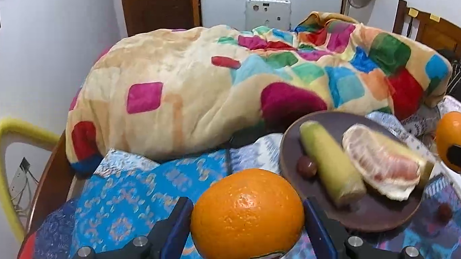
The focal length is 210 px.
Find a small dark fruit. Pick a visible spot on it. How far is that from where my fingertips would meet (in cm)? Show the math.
Where the fingertips would meet: at (248, 201), depth ≈ 13.1 cm
Small dark fruit: at (307, 168), depth ≈ 21.2 cm
Forward = object depth - fingertip depth = 21.2 - 13.1 = 8.1 cm
Right of the fingertips ≈ 6.2 cm
Down from the fingertips ≈ -1.3 cm
Straight-line distance = sqrt(forward^2 + right^2 + down^2) = sqrt(8.1^2 + 6.2^2 + (-1.3)^2) = 10.3 cm
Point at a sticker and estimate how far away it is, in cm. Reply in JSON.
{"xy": [273, 257], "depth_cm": 9.1}
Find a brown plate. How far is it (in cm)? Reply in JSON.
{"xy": [376, 213], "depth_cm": 17.9}
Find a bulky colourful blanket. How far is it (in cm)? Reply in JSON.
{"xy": [166, 93], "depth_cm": 42.0}
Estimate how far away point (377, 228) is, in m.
0.152
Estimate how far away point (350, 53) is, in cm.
65.8
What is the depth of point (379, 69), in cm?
52.7
